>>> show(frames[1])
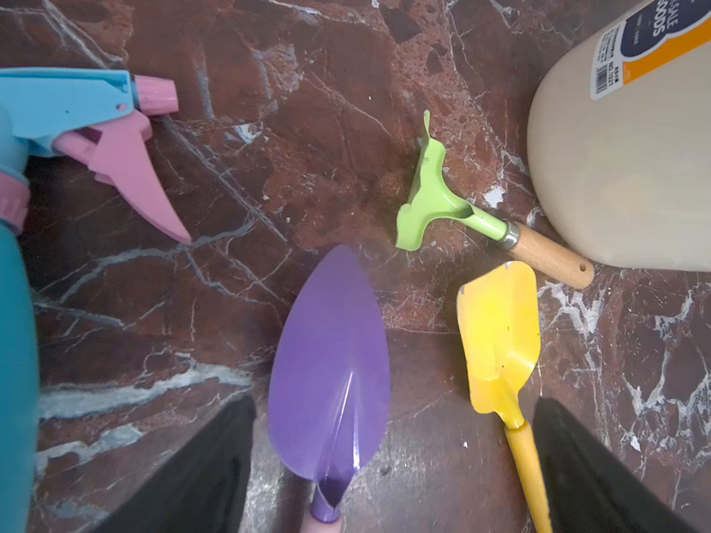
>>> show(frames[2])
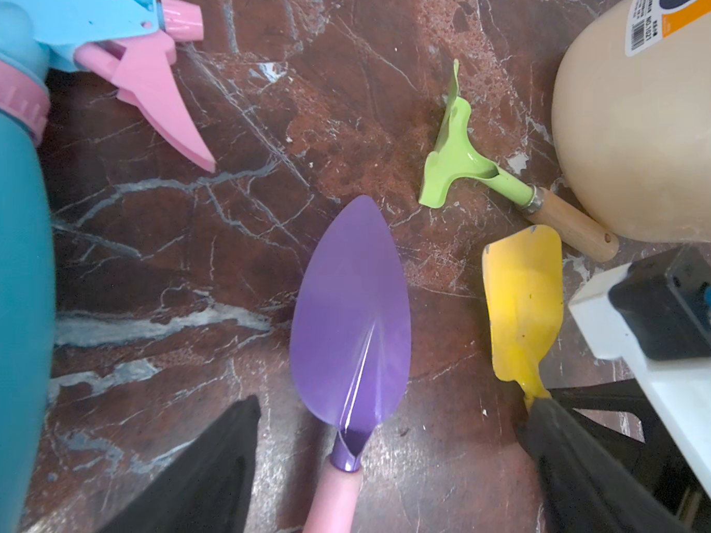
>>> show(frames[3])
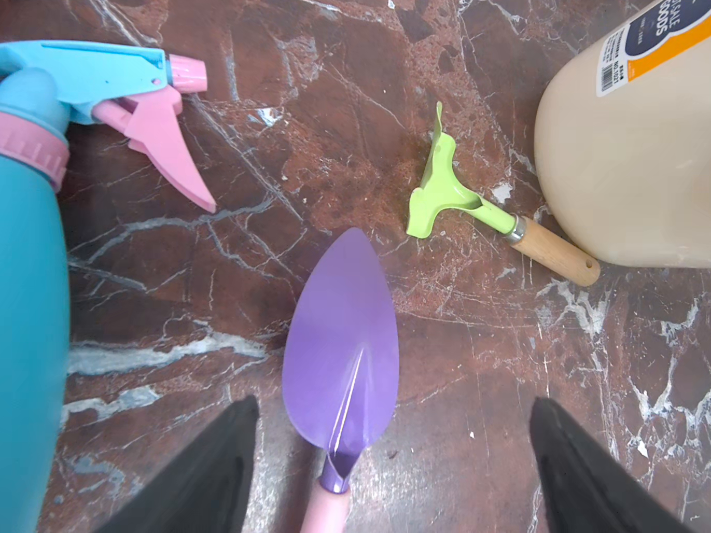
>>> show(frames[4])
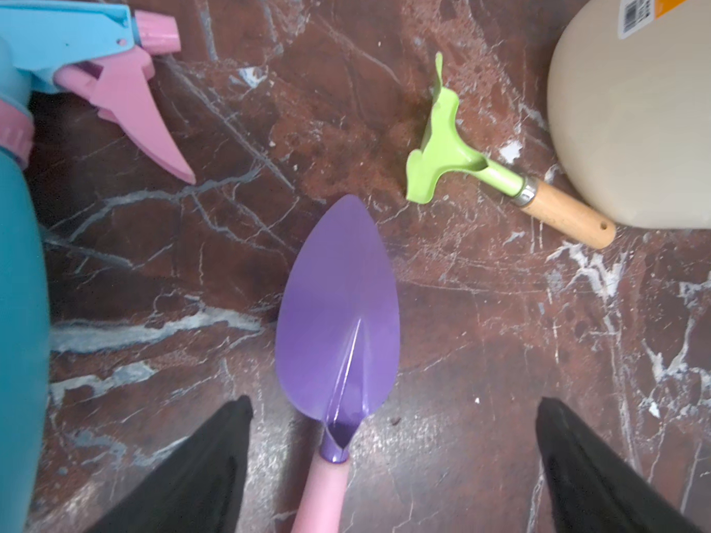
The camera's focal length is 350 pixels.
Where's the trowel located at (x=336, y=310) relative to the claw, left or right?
Left

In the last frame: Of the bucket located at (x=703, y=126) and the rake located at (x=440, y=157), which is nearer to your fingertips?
The rake

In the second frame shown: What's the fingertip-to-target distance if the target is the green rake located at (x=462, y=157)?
0.152m

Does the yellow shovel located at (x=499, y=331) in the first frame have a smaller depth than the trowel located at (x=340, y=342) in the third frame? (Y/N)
N

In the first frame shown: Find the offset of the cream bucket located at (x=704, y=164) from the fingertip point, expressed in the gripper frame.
Right 0.153m, then up 0.034m, then forward 0.101m

